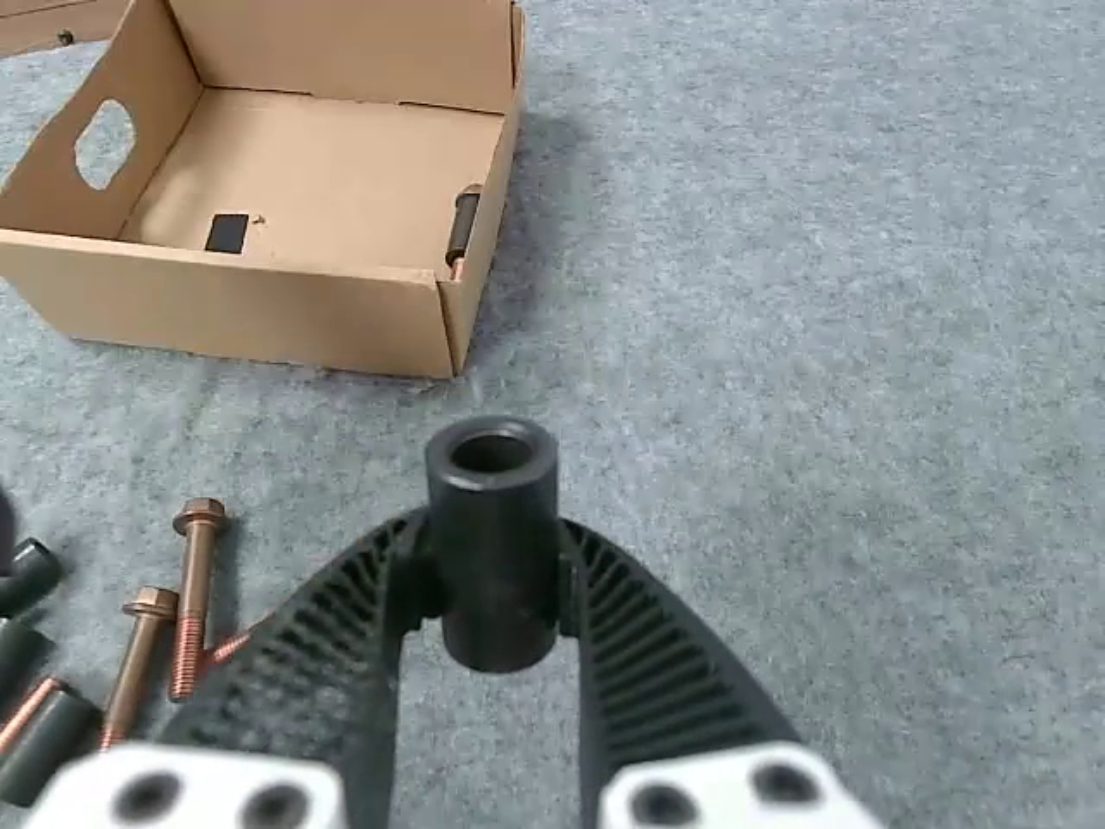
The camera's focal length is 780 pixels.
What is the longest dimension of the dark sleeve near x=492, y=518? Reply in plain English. 4.3 cm.
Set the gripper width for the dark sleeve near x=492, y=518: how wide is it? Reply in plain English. Something like 2.0 cm.
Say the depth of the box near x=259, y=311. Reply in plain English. Estimated at 31.5 cm.
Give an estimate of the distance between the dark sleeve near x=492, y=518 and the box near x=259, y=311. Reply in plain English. Looks like 23.4 cm.
